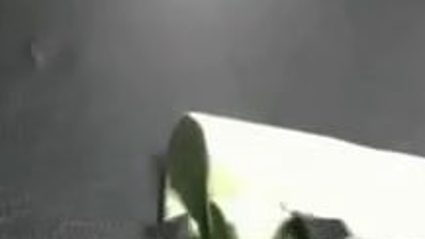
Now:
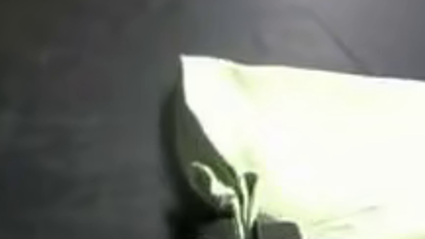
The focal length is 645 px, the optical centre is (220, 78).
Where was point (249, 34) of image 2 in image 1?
[156, 91]
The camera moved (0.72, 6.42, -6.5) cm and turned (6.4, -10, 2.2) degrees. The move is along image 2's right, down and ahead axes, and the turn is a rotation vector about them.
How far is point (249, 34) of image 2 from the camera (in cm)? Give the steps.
Same point in image 1: (156, 91)
Lens distortion: small
Corrected for the turn = (156, 91) rotated by (-6.4, 10, -2.2) degrees = (271, 164)
Disparity in y = 164 - 34 = 130 px
Pixels from centre = 164 - 78 = 86 px
Depth = (focal length × move down - pixels from centre × move ahead) / disparity = (645 × 6.42 - 86 × (-6.5)) / 130 = (4140.9 - (-559)) / 130 = 4699.9 / 130 = 36.2 cm
